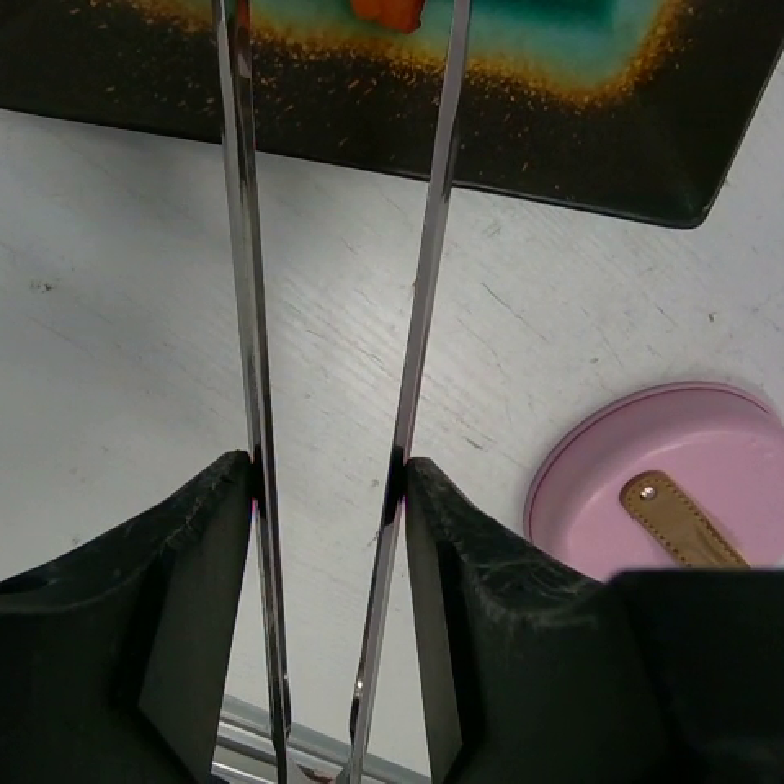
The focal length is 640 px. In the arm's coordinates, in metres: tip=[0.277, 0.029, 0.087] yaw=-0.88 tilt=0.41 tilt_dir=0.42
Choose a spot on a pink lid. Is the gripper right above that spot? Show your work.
Pink lid: pixel (716, 440)
Going straight down, the gripper lands at: (309, 340)
Error right in the picture ≈ 0.140 m
Error up in the picture ≈ -0.034 m
Picture right, in the arm's axes = (cos(yaw), sin(yaw)) = (cos(-0.88), sin(-0.88)) = (0.637, -0.771)
Picture up, in the arm's axes = (-sin(yaw), cos(yaw)) = (0.771, 0.637)
Move = error right · picture right + error up · picture up = 0.140 · (0.637, -0.771) + (-0.034) · (0.771, 0.637) = (0.063, -0.130) m
New position = tip + move = (0.277, 0.029) + (0.063, -0.130) = (0.340, -0.101) m
Length of the move = √(0.063² + (-0.130)²) = 0.144 m
Lined up (within 0.02 m)? 0.144 ≥ 0.02, so no
